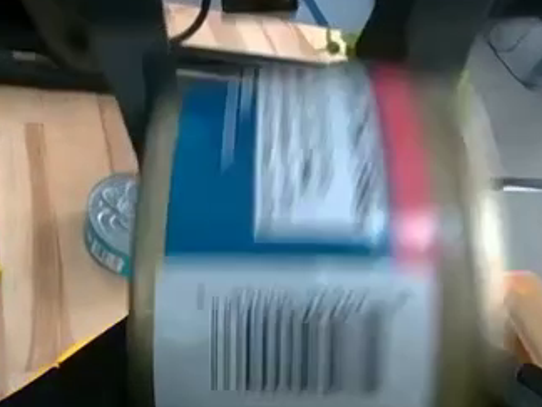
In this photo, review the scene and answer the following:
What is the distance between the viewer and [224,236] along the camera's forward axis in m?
0.069

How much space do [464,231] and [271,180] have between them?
2.5 centimetres

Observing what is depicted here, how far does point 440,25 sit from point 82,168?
411mm

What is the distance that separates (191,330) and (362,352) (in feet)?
0.069

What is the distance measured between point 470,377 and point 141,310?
1.63 inches

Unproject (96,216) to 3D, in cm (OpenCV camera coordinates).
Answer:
(-13.3, 1.0, 40.6)

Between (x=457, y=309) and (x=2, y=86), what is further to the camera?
(x=2, y=86)

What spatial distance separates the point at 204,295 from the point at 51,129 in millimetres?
467

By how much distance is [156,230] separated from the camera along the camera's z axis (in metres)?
0.070

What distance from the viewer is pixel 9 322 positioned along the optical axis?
35.8 centimetres

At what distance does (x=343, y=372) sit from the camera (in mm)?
66

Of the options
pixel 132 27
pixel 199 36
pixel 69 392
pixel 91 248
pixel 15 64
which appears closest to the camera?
pixel 69 392

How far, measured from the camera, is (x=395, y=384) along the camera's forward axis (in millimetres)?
66

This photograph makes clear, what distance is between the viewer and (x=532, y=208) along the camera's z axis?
7.870ft

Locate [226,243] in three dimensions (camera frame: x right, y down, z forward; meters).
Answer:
(-0.006, 0.005, 0.068)

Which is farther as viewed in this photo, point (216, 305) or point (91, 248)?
point (91, 248)

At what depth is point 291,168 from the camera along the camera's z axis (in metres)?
0.073

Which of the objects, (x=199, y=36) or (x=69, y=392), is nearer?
(x=69, y=392)

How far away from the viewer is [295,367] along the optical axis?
0.216 ft

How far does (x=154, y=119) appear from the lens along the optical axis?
79mm

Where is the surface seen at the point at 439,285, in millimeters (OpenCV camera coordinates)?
(20, 10, 67)

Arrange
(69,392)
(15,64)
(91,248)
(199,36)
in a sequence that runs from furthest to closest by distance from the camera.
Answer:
(199,36) > (15,64) > (91,248) > (69,392)
